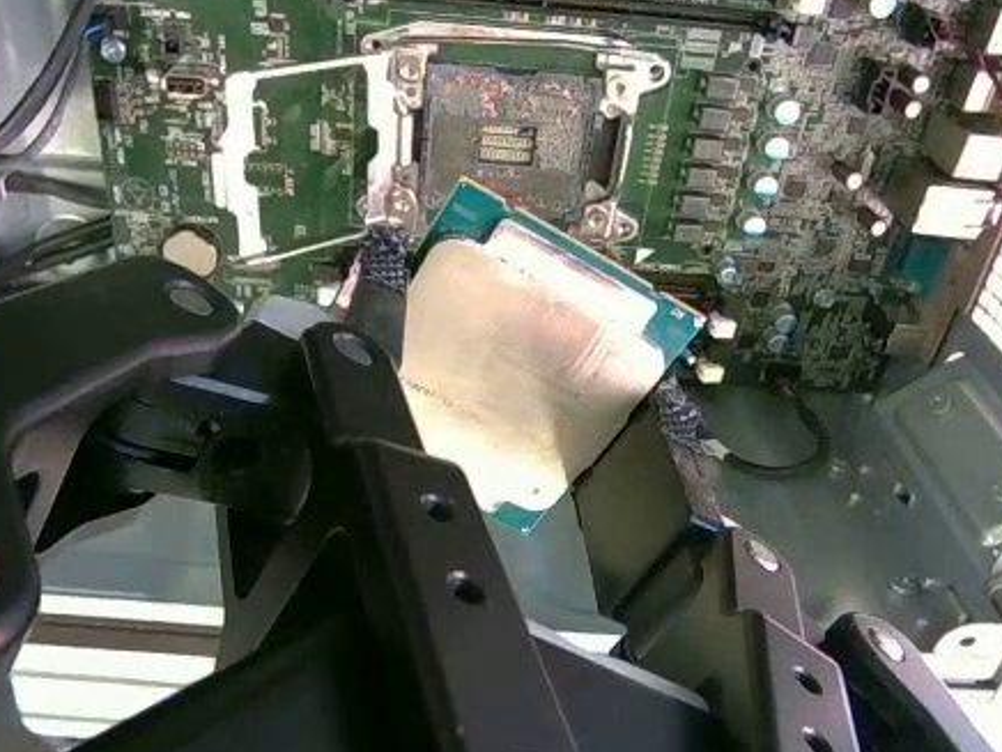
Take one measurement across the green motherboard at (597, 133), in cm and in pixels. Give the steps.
Real size ~ 28.5 cm
Endpoints: (102, 133), (922, 133)
Size in pixels = 922 - 102 = 820 px
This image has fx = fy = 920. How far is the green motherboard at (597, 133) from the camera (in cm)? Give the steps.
Distance from the camera = focal length * real size / size in pixels = 920 * 28.5 / 820 = 32.0 cm
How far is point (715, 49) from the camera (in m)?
0.297
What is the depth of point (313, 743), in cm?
6.6
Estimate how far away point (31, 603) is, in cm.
6.4
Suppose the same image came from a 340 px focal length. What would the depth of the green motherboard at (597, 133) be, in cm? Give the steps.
Distance from the camera = focal length * real size / size in pixels = 340 * 28.5 / 820 = 11.8 cm
